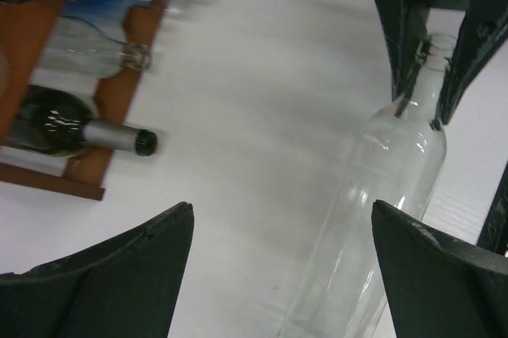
With respect to the fingers, the bottle located at column 400, row 148 is located on the right.
In the gripper's forward direction, the gap from the tips to the bottle located at column 400, row 148 measures 0.060 m.
The reddish-brown rack located at column 20, row 24 is located 0.269 m from the end effector's fingertips.
